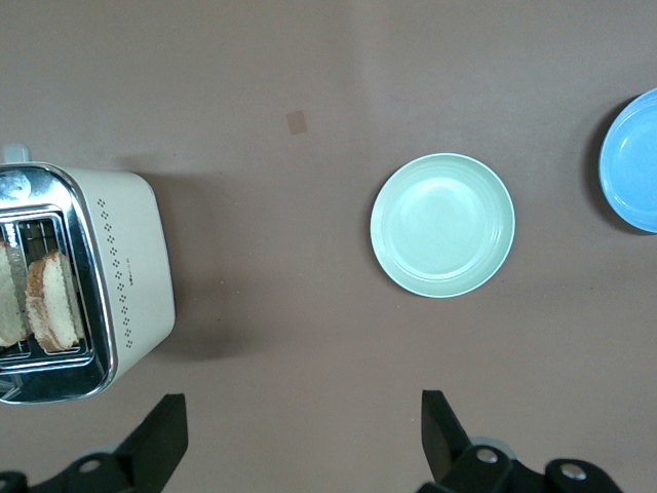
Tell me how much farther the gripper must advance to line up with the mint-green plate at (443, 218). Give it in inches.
15.9 in.
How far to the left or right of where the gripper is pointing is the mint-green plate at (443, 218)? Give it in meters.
0.168 m to the right.
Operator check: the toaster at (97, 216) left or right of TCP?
Left.
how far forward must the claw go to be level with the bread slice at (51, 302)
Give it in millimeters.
219 mm.
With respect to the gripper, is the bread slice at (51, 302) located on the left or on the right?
Left.
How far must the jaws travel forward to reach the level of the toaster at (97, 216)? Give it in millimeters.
254 mm.
